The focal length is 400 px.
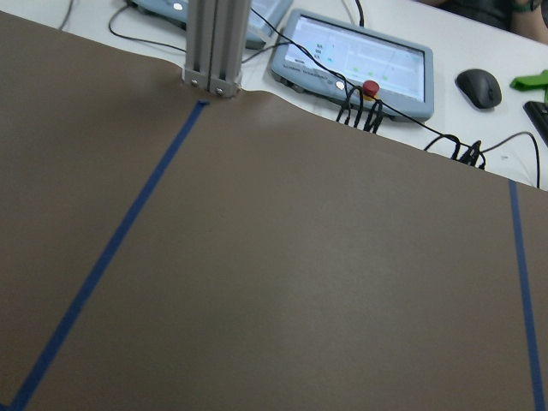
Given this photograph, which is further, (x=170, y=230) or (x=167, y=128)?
(x=167, y=128)

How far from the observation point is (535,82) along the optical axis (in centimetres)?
84.5

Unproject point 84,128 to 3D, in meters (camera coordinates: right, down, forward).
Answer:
(-0.203, -0.080, 0.421)

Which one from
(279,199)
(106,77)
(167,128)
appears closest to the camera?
(279,199)

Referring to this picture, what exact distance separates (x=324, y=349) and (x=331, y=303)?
42mm

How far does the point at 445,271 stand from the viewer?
40.2 centimetres

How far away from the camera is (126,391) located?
11.26 inches

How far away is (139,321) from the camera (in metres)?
0.32

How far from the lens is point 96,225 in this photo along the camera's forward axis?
0.36 metres

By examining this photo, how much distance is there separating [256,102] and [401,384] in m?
0.35

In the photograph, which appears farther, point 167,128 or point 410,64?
point 410,64

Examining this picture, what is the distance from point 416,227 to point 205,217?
22.5 centimetres

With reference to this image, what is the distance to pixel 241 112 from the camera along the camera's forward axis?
48.1 centimetres

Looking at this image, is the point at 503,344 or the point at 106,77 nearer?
the point at 503,344

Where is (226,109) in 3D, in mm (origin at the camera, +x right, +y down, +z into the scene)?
(-59, -115, 479)

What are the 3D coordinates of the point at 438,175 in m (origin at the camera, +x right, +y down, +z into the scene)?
(0.200, -0.036, 0.484)

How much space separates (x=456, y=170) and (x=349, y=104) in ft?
0.74

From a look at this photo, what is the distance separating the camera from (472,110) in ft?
2.50

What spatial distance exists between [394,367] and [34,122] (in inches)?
16.69

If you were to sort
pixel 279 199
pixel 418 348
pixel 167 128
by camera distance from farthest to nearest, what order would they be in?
pixel 167 128 > pixel 279 199 > pixel 418 348

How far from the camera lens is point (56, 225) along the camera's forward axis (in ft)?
1.15

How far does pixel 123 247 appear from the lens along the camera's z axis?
0.35 metres

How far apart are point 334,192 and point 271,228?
9.0 cm
